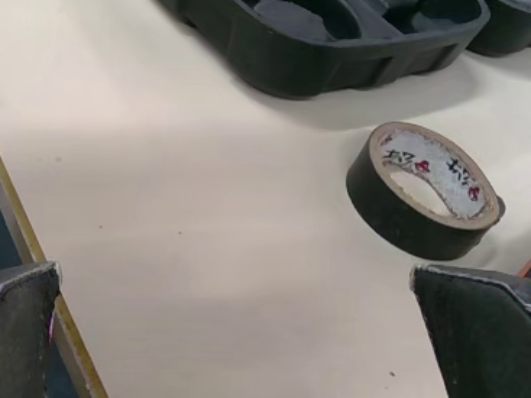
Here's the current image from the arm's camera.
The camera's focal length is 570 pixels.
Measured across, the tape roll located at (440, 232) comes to 0.053 metres.
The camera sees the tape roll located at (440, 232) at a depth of 0.195 metres.
